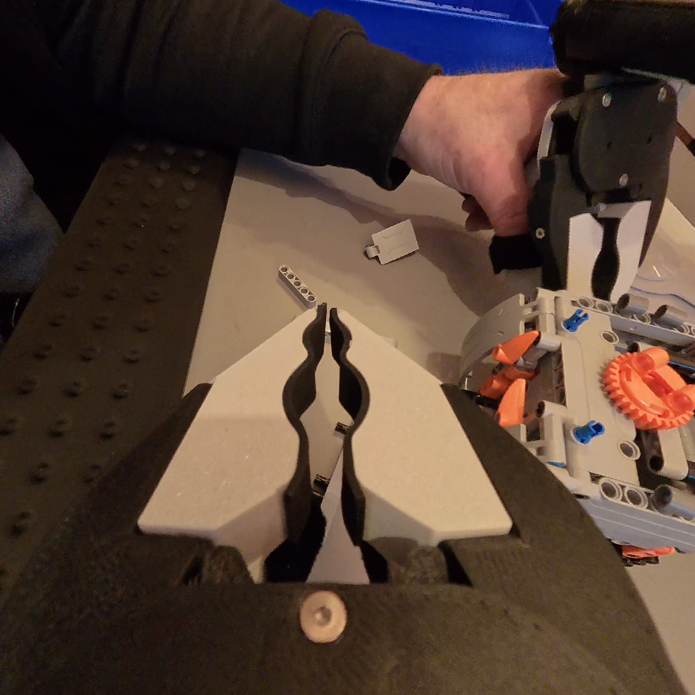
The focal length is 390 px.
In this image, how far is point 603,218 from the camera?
9.22 inches

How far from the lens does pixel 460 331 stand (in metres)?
0.28

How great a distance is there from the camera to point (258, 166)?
0.35 meters

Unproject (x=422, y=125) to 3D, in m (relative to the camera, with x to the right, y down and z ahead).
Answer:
(0.047, -0.142, 0.253)

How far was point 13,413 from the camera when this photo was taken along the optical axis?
18.6cm

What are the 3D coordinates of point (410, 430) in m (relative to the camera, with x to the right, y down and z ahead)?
(0.013, 0.017, 0.082)

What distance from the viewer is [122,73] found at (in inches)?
10.71

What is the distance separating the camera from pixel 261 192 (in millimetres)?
333

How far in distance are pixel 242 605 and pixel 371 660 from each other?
0.02 metres

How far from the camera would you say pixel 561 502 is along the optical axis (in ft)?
0.23

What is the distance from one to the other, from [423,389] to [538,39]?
0.39m

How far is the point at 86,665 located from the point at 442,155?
277 mm

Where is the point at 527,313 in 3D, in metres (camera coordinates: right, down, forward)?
(0.077, -0.015, 0.173)

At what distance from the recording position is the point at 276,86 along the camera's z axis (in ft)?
0.88

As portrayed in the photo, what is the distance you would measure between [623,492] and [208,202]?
29.9 cm

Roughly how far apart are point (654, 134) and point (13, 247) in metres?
0.37

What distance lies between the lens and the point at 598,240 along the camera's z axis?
22.3 centimetres

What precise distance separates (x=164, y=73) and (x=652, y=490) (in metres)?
0.36
